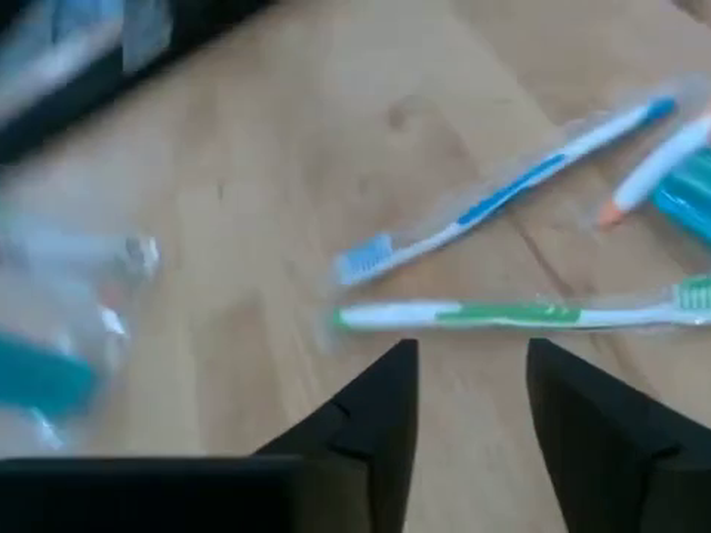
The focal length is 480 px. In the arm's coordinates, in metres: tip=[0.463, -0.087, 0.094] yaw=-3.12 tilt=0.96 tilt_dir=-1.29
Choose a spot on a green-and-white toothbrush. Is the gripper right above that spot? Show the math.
Green-and-white toothbrush: at (541, 313)
Where the gripper would land: (535, 443)
Error right in the image ~ 0.010 m
Error up in the image ~ 0.050 m
Image right, in the arm's axes = (cos(yaw), sin(yaw)) = (cos(-3.12), sin(-3.12)) = (-1.000, -0.022)
Image up, in the arm's axes = (-sin(yaw), cos(yaw)) = (0.022, -1.000)
Move = error right * image right + error up * image up = 0.010 * (-1.000, -0.022) + 0.050 * (0.022, -1.000) = (-0.009, -0.050) m
Goal = tip + move = (0.463, -0.087) + (-0.009, -0.050) = (0.454, -0.137) m
Distance to move = sqrt((-0.009)**2 + (-0.050)**2) = 0.051 m
Lined up (within 0.02 m)? 0.051 >= 0.02, so no
